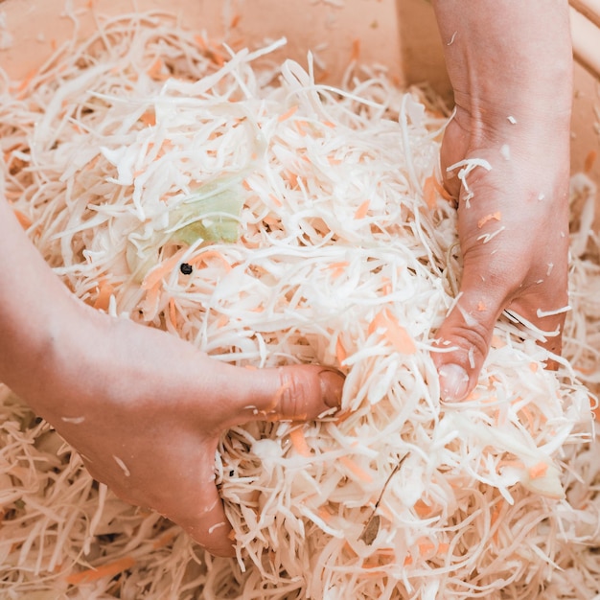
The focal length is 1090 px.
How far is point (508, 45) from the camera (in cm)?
46.0
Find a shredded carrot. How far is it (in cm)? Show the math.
Position in the image: (102, 571)
Opposite edges: (67, 582), (135, 561)
Size in pixels = sqrt((135 - 67)^2 + (582 - 561)^2) = 71 px
True size: about 3.1 cm
Distance from the camera = focal length * true size / size in pixels = 1090 * 3.1 / 71 = 47.6 cm
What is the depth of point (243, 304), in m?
0.422
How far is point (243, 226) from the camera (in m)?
0.439
